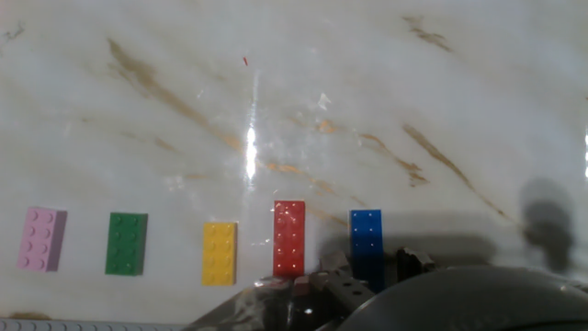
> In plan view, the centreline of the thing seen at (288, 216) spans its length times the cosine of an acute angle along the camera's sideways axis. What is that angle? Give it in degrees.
90
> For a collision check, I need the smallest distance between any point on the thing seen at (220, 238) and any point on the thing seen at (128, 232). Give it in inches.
1.2
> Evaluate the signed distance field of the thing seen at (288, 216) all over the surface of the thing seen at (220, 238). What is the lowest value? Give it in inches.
0.8
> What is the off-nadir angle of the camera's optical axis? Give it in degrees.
5
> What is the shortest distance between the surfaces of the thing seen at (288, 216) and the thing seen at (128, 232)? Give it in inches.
2.6
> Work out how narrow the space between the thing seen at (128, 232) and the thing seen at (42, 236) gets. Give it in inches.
1.0
